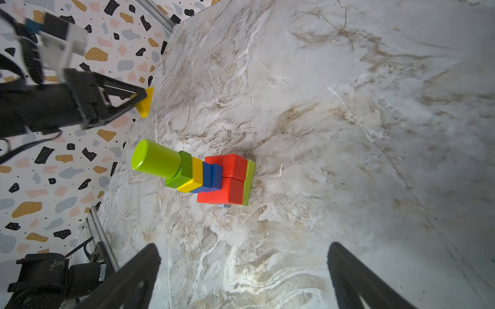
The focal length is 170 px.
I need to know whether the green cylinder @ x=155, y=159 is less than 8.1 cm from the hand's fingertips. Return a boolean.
False

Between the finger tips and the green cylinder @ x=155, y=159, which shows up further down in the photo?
The finger tips

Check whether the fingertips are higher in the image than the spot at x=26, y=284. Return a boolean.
True

